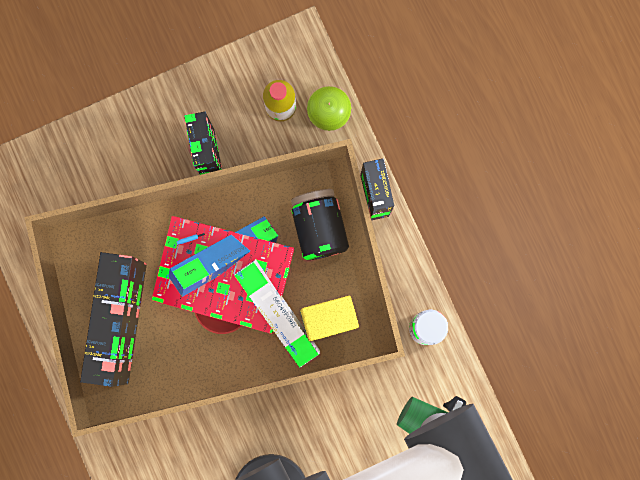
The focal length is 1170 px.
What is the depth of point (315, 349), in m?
2.10
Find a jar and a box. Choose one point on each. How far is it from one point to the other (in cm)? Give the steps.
Jar: at (428, 327), depth ≈ 206.8 cm
Box: at (377, 189), depth ≈ 204.3 cm
Difference in the image plane ≈ 26.0 cm
Depth difference = 206.8 − 204.3 = 2.5 cm
Distance = √(difference in the image plane² + depth difference²) = √(26.0² + 2.5²) = 26.1 cm
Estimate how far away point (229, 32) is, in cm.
314.4
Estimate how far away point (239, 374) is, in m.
2.18
